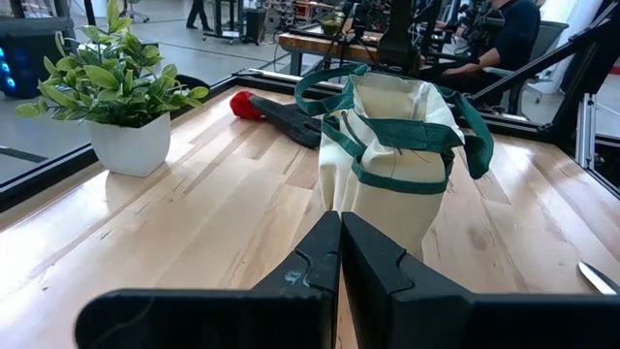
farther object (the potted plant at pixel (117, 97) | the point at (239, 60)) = point at (239, 60)
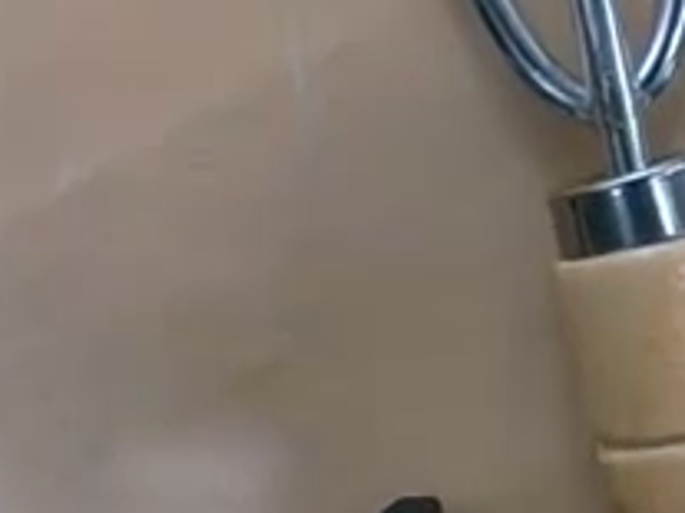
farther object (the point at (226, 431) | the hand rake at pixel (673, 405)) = point at (226, 431)
